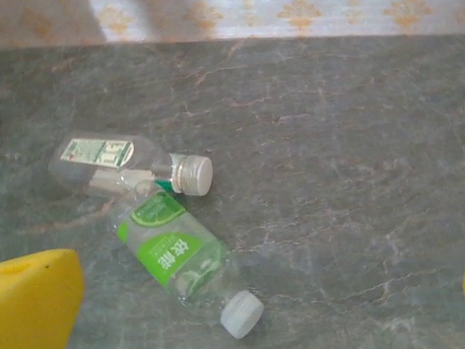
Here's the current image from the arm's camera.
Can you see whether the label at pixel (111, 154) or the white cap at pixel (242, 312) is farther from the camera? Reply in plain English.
The label sits farther back.

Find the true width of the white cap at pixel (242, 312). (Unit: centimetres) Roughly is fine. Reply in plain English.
It's about 3 centimetres across.

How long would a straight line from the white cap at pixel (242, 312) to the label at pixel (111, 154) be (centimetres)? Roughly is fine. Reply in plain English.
About 20 centimetres.

